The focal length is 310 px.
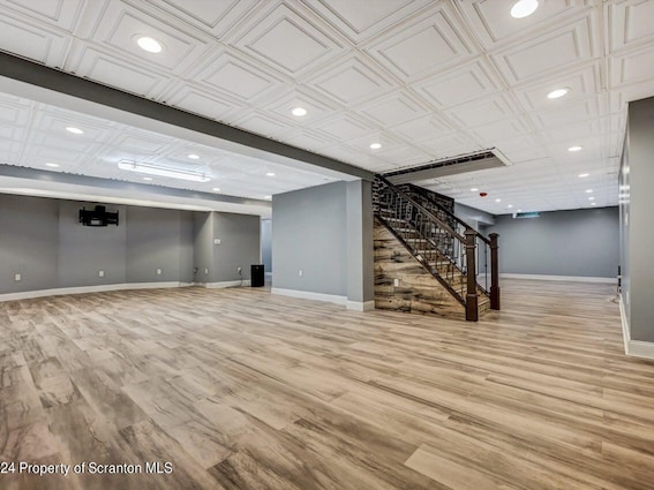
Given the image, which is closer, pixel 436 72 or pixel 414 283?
pixel 436 72

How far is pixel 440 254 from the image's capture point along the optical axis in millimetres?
6610

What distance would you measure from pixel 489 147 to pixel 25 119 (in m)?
5.91

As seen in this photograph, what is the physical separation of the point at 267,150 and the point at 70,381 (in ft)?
10.4

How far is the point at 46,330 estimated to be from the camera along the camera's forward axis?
187 inches

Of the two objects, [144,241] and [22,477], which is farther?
[144,241]

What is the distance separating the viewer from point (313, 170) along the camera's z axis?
5181 mm

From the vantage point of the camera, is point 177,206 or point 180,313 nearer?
point 180,313

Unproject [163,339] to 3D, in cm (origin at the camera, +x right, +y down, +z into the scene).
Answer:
(-214, 124, 416)

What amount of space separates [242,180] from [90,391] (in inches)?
192

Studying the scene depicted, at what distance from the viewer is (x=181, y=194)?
307 inches

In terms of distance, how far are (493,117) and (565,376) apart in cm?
280

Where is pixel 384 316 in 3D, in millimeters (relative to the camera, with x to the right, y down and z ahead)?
(1023, 1249, 5323)

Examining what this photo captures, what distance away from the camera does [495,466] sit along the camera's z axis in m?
1.56

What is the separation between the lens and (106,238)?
9.43 m

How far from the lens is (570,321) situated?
4.81m

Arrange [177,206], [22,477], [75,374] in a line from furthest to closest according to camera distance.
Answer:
[177,206]
[75,374]
[22,477]

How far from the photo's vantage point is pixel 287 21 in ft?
6.85

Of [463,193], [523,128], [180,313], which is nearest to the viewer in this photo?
[523,128]

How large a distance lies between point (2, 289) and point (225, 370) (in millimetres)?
8136

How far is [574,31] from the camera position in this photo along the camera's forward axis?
6.91ft

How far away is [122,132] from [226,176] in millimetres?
2454

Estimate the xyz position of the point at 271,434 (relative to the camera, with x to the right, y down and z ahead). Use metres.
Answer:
(-0.34, 1.17, 1.92)
